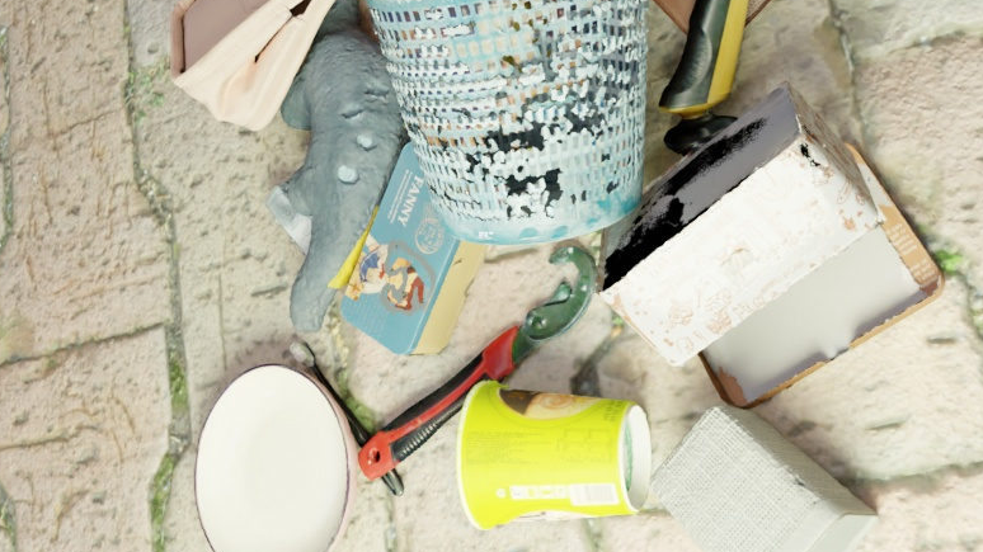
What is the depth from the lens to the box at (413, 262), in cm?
98.0
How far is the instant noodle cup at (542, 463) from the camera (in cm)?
86.7
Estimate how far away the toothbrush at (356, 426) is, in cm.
103.0
